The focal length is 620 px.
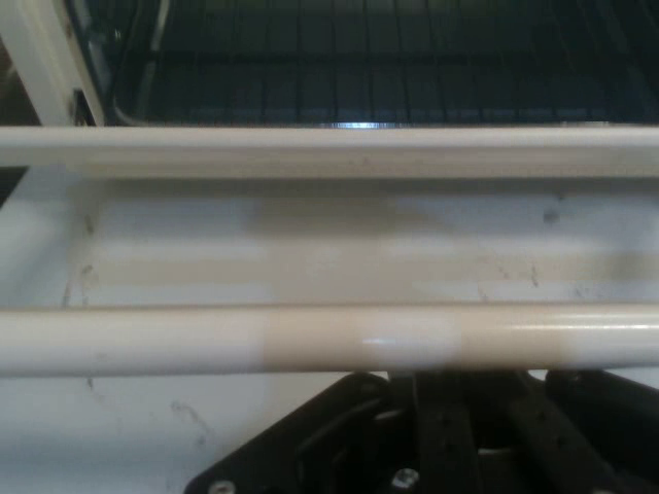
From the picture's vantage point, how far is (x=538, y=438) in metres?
0.105

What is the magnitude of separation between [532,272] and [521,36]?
0.241 m

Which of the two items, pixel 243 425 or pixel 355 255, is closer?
pixel 243 425

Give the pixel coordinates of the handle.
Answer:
(330, 340)

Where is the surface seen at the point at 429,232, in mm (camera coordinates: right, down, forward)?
(65, -9, 406)

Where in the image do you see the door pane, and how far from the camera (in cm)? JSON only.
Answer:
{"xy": [310, 242], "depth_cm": 40.0}

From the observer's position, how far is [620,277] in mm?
387

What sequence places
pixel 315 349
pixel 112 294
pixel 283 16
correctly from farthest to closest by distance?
1. pixel 283 16
2. pixel 112 294
3. pixel 315 349

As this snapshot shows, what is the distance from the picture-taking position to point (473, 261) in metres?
0.392

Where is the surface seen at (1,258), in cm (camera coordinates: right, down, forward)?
(-20.1, 0.8, 38.5)

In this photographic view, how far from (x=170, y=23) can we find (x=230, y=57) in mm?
67

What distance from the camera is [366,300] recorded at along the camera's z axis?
37.3 cm

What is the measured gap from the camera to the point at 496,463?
4.37 inches

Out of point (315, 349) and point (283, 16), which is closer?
point (315, 349)

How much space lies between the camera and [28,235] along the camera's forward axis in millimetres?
397

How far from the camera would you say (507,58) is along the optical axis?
511mm

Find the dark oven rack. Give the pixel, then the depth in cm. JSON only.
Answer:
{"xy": [360, 62], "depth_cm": 50.5}

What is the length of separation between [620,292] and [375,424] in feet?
0.997

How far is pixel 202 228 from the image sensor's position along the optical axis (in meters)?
0.404

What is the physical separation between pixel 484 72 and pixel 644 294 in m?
0.218
